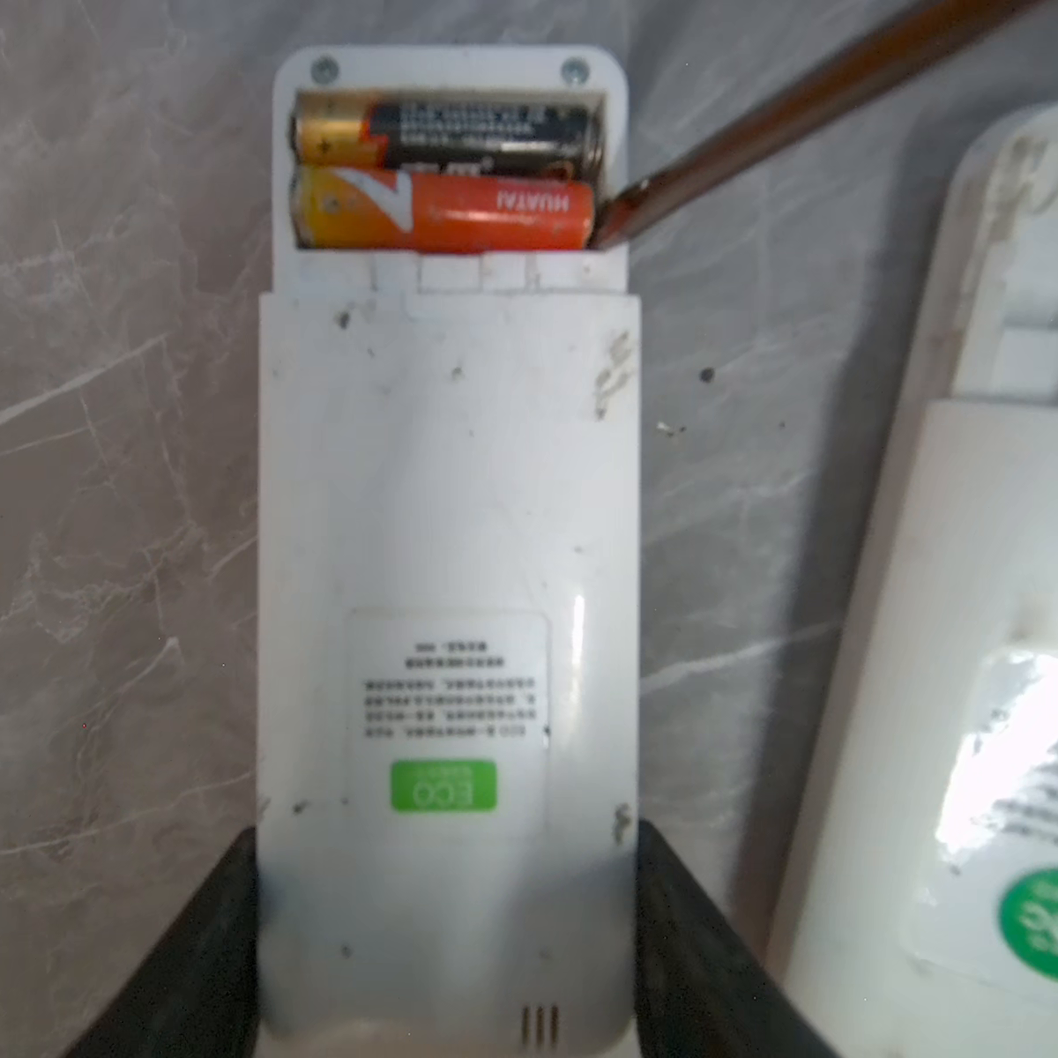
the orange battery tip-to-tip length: 4 centimetres
